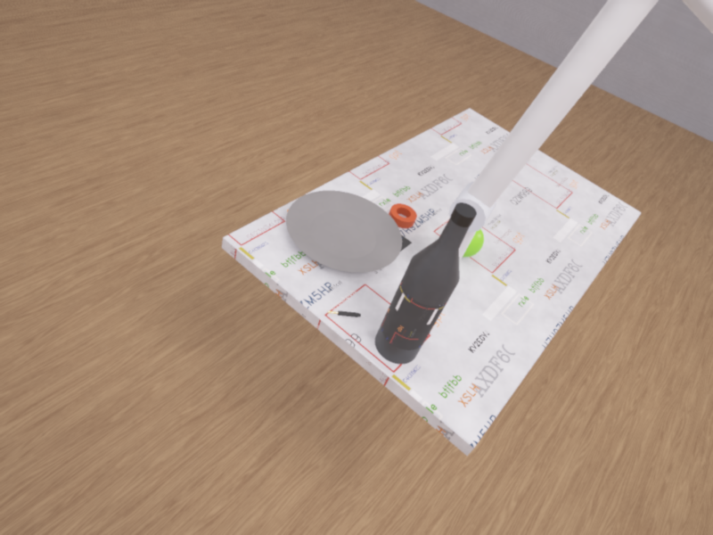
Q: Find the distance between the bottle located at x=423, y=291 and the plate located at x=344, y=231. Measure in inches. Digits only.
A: 13.6
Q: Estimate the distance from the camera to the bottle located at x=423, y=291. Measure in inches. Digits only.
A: 30.3
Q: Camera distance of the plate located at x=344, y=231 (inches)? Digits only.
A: 42.5
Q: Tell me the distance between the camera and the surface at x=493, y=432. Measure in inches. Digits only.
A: 62.4
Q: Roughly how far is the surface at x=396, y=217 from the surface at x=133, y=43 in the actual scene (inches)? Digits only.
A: 81.7
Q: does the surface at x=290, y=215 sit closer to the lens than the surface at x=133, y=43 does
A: Yes.
